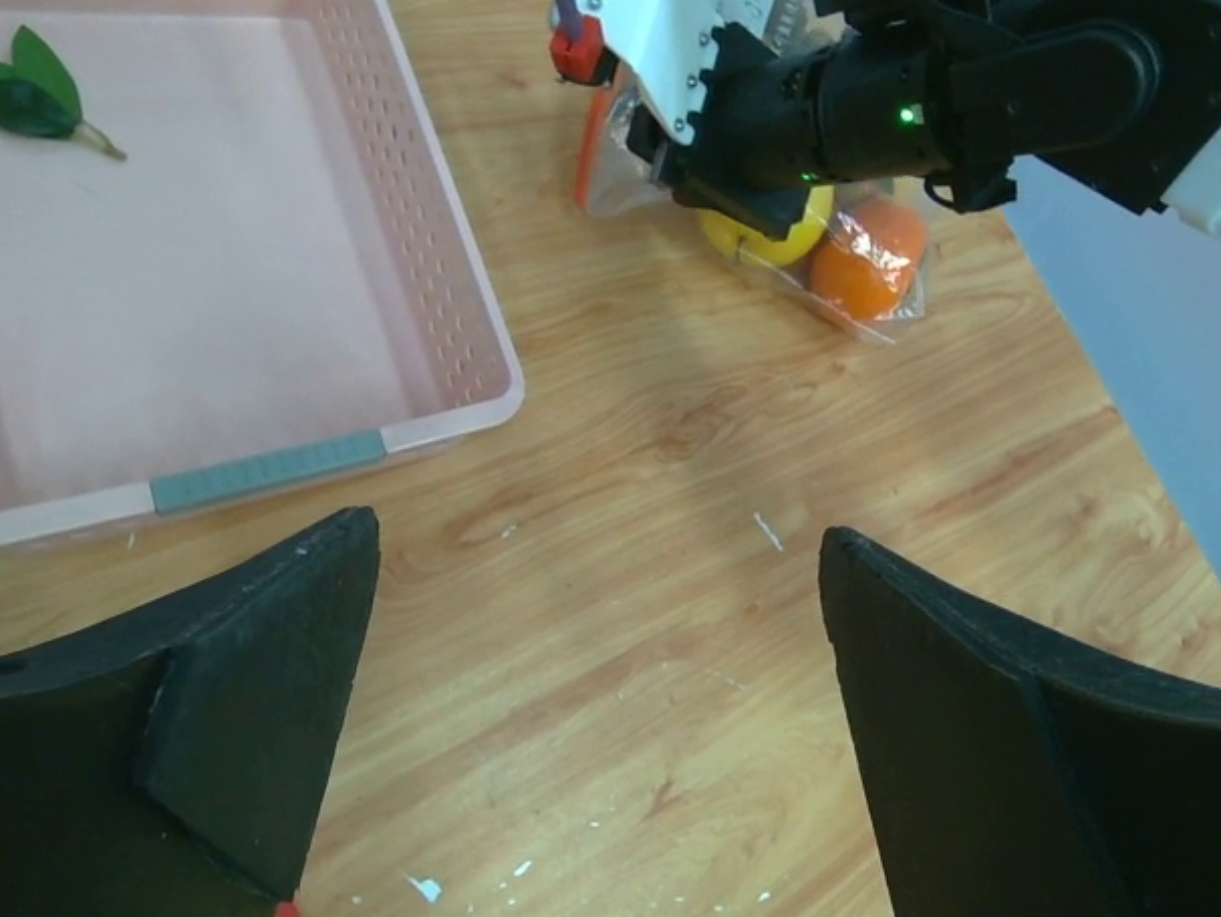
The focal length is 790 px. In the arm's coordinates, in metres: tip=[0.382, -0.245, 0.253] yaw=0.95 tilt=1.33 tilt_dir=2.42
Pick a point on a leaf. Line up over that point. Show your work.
Leaf: pixel (27, 87)
Going straight down, the gripper lands at: (395, 687)
Gap right in the image ~ -0.205 m
Gap up in the image ~ 0.246 m
Image right, in the arm's axes = (cos(yaw), sin(yaw)) = (cos(0.95), sin(0.95)) = (0.582, 0.813)
Image up, in the arm's axes = (-sin(yaw), cos(yaw)) = (-0.813, 0.582)
Move = gap right * image right + gap up * image up = -0.205 * (0.582, 0.813) + 0.246 * (-0.813, 0.582) = (-0.319, -0.023) m
Target = tip + move = (0.382, -0.245) + (-0.319, -0.023) = (0.063, -0.268) m
Length of the move = sqrt((-0.319)**2 + (-0.023)**2) = 0.320 m
Lined up before the move (within 0.02 m)? 0.320 >= 0.02, so no
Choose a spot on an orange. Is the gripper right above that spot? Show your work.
Orange: pixel (873, 263)
Going straight down, the gripper lands at: (395, 687)
Gap right in the image ~ 0.238 m
Gap up in the image ~ 0.253 m
Image right, in the arm's axes = (cos(yaw), sin(yaw)) = (cos(0.95), sin(0.95)) = (0.582, 0.813)
Image up, in the arm's axes = (-sin(yaw), cos(yaw)) = (-0.813, 0.582)
Move = gap right * image right + gap up * image up = 0.238 * (0.582, 0.813) + 0.253 * (-0.813, 0.582) = (-0.067, 0.341) m
Target = tip + move = (0.382, -0.245) + (-0.067, 0.341) = (0.315, 0.096) m
Length of the move = sqrt((-0.067)**2 + 0.341**2) = 0.348 m
Lined up (within 0.02 m)? 0.348 >= 0.02, so no
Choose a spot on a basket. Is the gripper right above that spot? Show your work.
Basket: pixel (446, 293)
Going straight down, the gripper lands at: (395, 687)
Gap right in the image ~ -0.008 m, ignoring height (the point only appears right of the landing spot because of the viewpoint)
Gap up in the image ~ 0.171 m
Image right, in the arm's axes = (cos(yaw), sin(yaw)) = (cos(0.95), sin(0.95)) = (0.582, 0.813)
Image up, in the arm's axes = (-sin(yaw), cos(yaw)) = (-0.813, 0.582)
Move = gap right * image right + gap up * image up = -0.008 * (0.582, 0.813) + 0.171 * (-0.813, 0.582) = (-0.144, 0.093) m
Target = tip + move = (0.382, -0.245) + (-0.144, 0.093) = (0.238, -0.152) m
Length of the move = sqrt((-0.144)**2 + 0.093**2) = 0.171 m
Lined up (within 0.02 m)? 0.171 >= 0.02, so no
